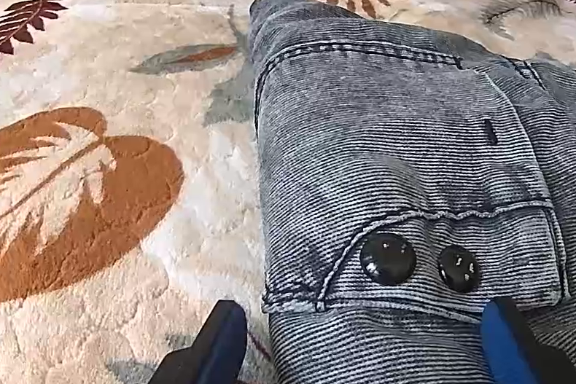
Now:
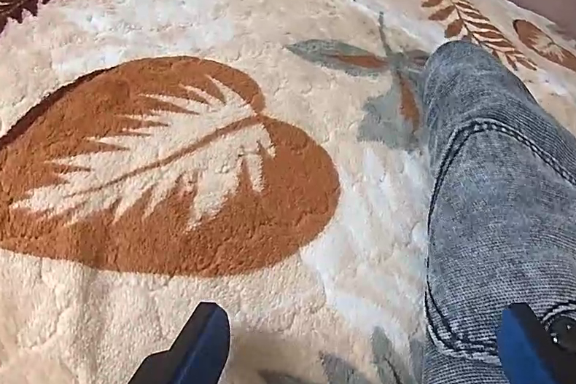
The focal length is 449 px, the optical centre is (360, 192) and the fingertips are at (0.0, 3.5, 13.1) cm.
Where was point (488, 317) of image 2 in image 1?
[290, 258]
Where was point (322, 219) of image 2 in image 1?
[163, 208]
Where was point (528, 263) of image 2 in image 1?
[326, 183]
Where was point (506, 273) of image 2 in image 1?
[303, 203]
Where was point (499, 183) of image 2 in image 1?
[291, 110]
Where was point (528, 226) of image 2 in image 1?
[326, 141]
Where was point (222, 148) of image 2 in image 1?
[66, 177]
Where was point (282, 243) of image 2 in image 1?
[121, 241]
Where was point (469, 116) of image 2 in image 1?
[267, 58]
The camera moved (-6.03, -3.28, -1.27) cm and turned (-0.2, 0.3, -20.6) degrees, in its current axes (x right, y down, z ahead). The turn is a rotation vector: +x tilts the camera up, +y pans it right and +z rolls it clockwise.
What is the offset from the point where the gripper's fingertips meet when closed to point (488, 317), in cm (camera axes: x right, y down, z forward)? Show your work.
In image 1: (290, 258)
Lens distortion: small
Without the rotation = (290, 258) rotated by (0.2, -0.3, 20.6) degrees = (269, 227)
Disparity in x = 269 - 488 = -219 px
Pixels from centre = 269 - 360 = -91 px
Depth = (focal length * move right - pixels from centre * move ahead) / disparity = (449 * (-6.03) - (-91) * (-1.27)) / (-219) = (-2707.47 - 115.57) / (-219) = -2823.04 / (-219) = 12.9 cm
Right of the camera: about 3.9 cm
Down from the camera: about 3.8 cm
Offset = (right, down, depth) - fingertips = (3.9, 3.8, 12.9) - (0.0, 3.5, 13.1) = (3.9, 0.3, -0.2) cm
Would the fingertips close on that exact spot? maybe
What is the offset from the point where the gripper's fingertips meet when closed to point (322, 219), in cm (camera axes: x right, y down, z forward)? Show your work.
In image 1: (163, 208)
Lens distortion: too large to triangulate
Estimated depth: about 17.7 cm
Right of the camera = (x - centre x) * depth / focal length = (322 - 360) * 17.7 / 449 = -1.5 cm
Down from the camera = (y - centre y) * depth / focal length = (219 - 192) * 17.7 / 449 = 1.1 cm
Offset = (right, down, depth) - fingertips = (-1.5, 1.1, 17.7) - (0.0, 3.5, 13.1) = (-1.5, -2.4, 4.6) cm
Would the fingertips close on that exact spot? no
